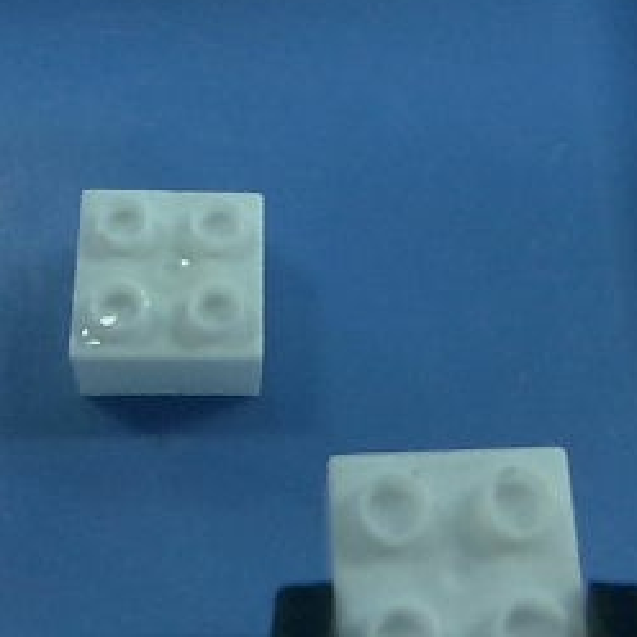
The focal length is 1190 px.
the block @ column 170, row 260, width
about 31 mm
